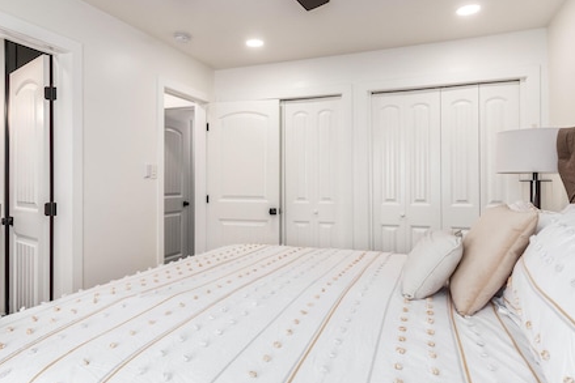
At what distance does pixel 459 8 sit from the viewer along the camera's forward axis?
8.77 feet

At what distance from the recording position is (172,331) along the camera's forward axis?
1162 mm

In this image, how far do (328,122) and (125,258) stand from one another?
2.24 metres

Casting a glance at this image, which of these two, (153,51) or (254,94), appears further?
(254,94)

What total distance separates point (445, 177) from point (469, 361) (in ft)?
8.75

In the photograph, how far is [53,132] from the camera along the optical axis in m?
2.48

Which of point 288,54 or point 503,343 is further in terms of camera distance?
point 288,54

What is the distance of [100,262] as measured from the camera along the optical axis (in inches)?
105

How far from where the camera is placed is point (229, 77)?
405cm

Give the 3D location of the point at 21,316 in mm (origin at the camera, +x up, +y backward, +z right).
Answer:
(-437, -1304, -928)

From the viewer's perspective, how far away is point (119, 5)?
8.43ft

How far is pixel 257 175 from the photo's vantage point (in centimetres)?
390

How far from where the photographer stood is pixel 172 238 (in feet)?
15.9

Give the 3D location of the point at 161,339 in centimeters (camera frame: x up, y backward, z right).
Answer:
(-43, -110, -37)

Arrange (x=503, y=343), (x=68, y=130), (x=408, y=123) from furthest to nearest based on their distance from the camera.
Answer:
(x=408, y=123), (x=68, y=130), (x=503, y=343)

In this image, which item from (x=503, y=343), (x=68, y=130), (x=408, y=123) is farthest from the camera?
(x=408, y=123)

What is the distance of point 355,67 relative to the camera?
3602 mm

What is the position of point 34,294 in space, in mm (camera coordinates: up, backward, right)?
(-712, -2581, -1748)

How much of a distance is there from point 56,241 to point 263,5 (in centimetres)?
213

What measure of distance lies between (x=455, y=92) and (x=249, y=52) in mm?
1917

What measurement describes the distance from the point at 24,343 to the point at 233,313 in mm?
625

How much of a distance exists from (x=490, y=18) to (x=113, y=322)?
10.4 ft

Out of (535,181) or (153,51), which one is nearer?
(535,181)
